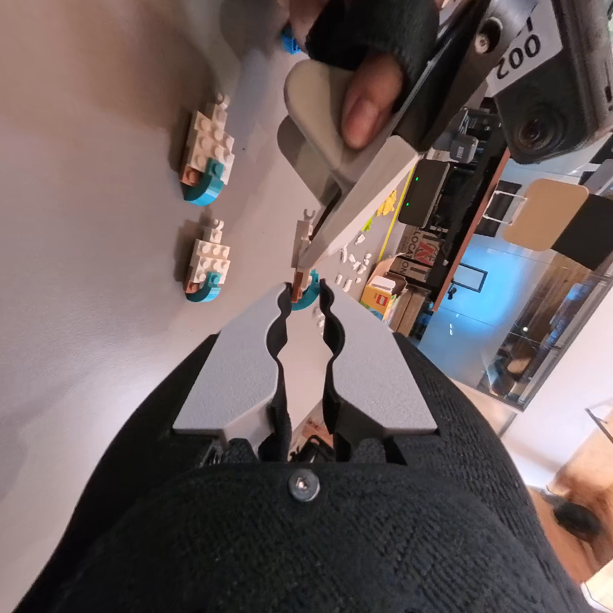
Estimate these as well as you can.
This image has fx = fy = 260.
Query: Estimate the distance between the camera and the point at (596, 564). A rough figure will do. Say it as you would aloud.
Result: two hundred seventy-seven centimetres
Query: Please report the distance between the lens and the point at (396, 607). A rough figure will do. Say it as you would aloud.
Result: four centimetres
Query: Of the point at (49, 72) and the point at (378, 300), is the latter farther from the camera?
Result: yes
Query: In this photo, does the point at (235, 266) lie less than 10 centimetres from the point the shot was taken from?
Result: no
